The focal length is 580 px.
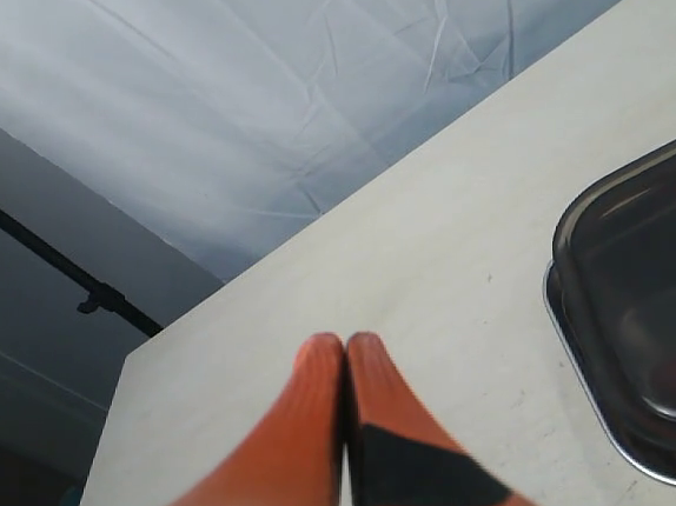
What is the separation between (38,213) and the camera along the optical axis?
29.53 inches

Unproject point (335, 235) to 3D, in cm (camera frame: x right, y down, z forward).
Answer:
(-0.3, -1.9, 63.9)

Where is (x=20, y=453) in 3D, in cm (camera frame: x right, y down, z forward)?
(-70.0, 44.1, 131.5)

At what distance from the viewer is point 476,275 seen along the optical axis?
1.496ft

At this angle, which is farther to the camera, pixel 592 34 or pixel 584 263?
pixel 592 34

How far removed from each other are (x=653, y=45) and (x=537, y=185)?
0.16 meters

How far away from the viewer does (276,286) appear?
65.2 cm

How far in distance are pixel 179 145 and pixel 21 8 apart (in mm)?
209

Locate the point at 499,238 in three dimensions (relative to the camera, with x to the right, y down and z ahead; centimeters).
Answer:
(13.0, -1.2, 46.5)

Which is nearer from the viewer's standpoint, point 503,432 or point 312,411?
point 312,411

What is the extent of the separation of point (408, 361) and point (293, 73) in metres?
0.36

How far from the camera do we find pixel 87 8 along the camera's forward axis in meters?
0.59

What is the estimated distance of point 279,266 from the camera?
2.218ft

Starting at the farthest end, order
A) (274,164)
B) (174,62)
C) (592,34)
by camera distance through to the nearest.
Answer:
(274,164) > (174,62) > (592,34)

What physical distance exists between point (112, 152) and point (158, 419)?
1.036ft

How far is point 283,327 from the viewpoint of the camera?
588 millimetres

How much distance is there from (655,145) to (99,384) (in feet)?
3.67

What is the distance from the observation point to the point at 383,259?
54.9 cm

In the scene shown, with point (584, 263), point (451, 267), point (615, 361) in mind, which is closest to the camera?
point (615, 361)

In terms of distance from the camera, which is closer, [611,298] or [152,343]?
[611,298]

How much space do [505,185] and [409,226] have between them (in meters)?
0.10

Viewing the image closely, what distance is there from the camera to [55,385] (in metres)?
1.21

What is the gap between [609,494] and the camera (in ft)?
0.98
